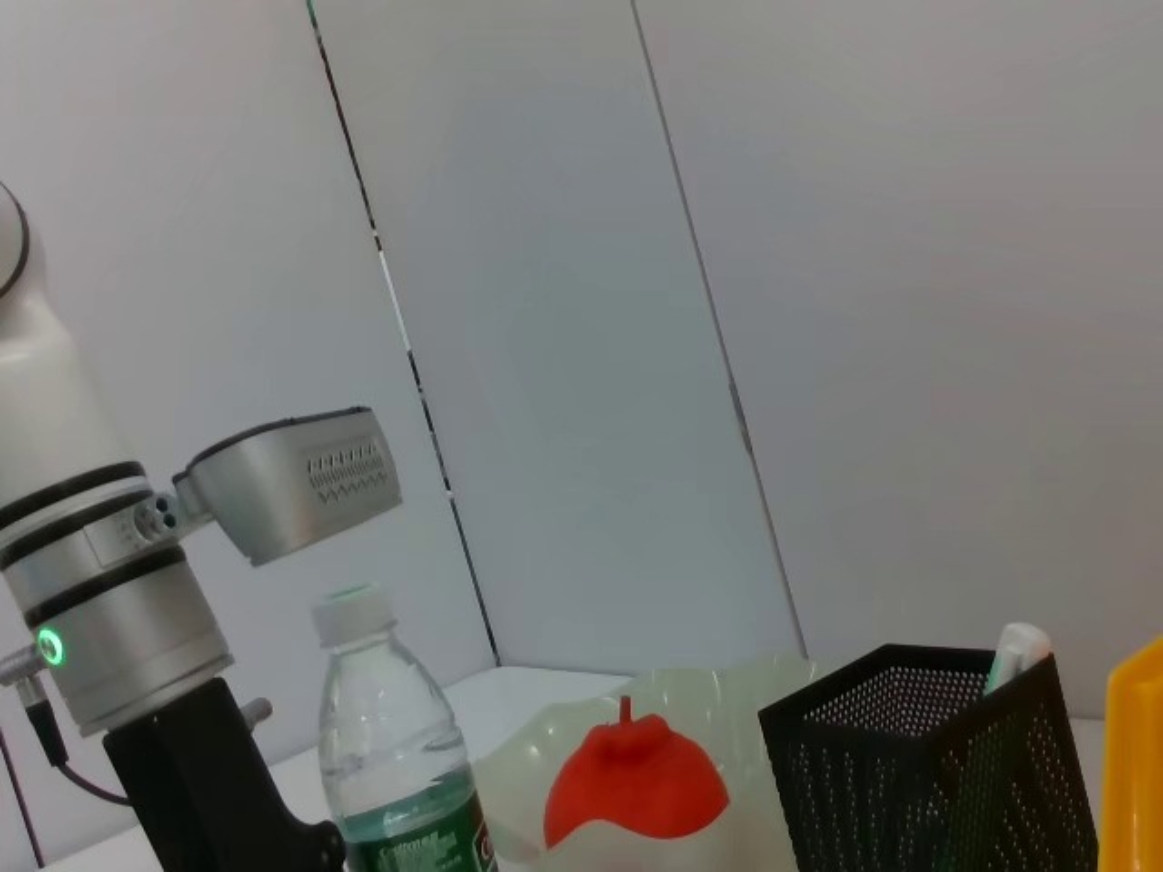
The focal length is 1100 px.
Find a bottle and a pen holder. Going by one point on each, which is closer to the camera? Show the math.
Bottle: at (393, 754), depth ≈ 44.4 cm
Pen holder: at (905, 771), depth ≈ 33.3 cm
Depths: 33.3 < 44.4
Closer to the camera: pen holder
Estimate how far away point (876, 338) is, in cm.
61.9
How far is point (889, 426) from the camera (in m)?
0.627
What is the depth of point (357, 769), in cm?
44.4
